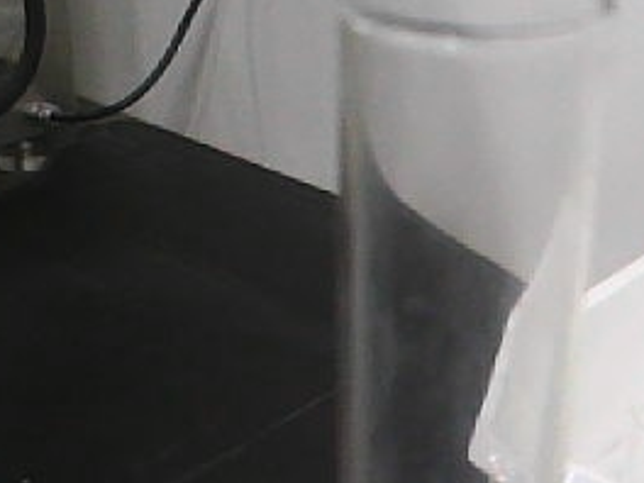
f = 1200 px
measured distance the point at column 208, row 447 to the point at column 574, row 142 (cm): 63.6
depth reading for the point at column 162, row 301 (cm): 87.8
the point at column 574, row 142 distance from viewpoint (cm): 9.1
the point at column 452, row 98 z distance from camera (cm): 8.8
